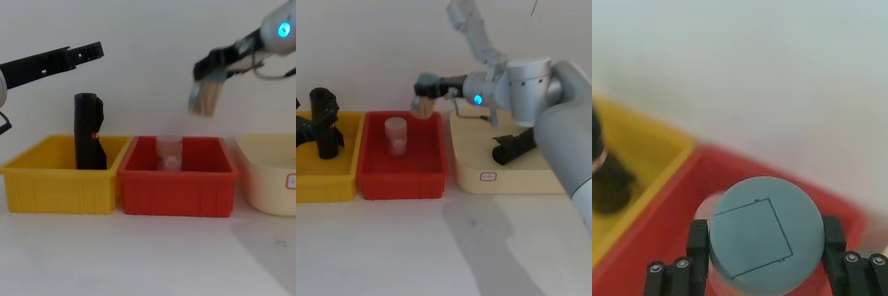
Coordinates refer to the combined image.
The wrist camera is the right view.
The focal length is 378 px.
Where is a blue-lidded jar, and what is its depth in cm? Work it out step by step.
Location: (759, 242)
Endpoints: (710, 242), (824, 232)
Size in the image = √((824 − 710)² + (242 − 232)²) = 114 px
Actual size ≈ 5.0 cm
Distance from the camera = focal length × actual size ÷ size in the image = 378 × 5.0 ÷ 114 = 16.6 cm
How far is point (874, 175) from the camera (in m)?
0.30
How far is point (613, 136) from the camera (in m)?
0.45
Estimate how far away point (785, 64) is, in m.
0.27
